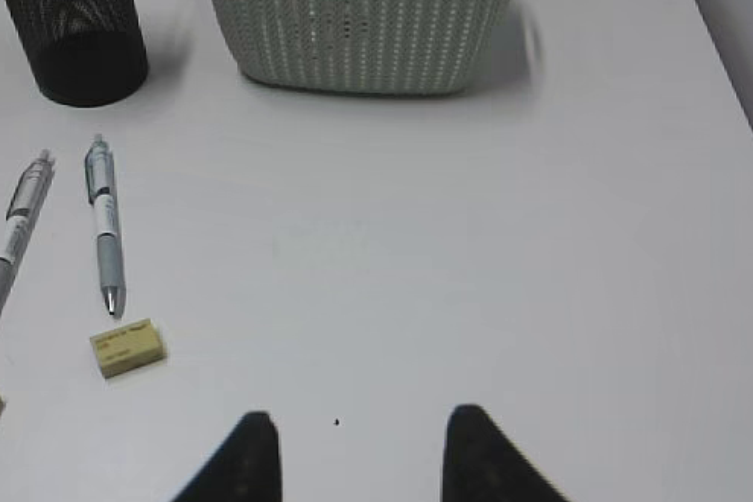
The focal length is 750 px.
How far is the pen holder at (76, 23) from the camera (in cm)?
46.3
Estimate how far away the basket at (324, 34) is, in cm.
48.4
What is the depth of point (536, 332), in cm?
40.7
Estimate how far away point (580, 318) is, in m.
0.413
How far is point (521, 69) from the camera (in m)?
0.542
